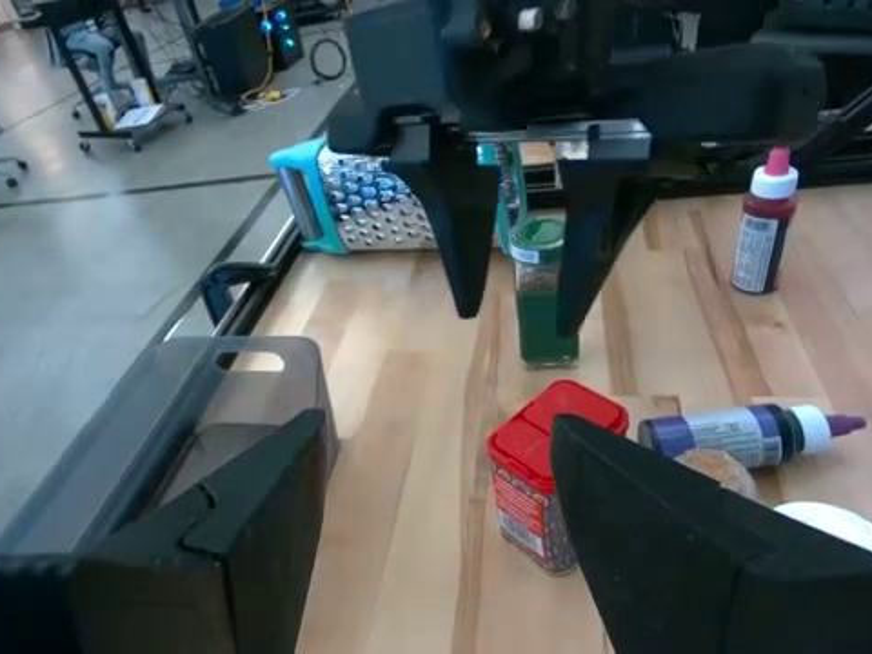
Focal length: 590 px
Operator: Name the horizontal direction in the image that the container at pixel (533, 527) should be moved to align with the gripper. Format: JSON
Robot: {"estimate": "left"}
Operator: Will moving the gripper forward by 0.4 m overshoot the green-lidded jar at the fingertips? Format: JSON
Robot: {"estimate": true}
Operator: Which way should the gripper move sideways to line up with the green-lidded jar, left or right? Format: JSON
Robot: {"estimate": "right"}
